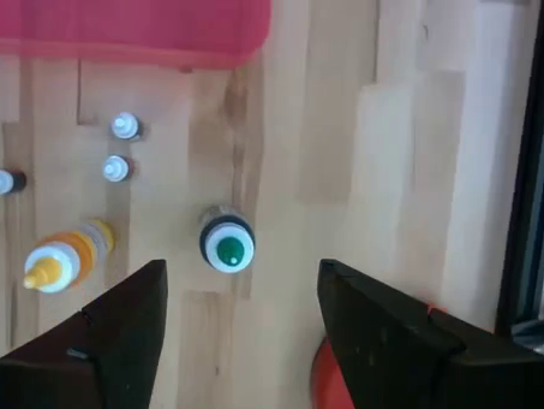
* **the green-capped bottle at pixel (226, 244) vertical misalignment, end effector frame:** down 4 centimeters
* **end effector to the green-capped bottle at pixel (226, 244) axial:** 10 centimeters
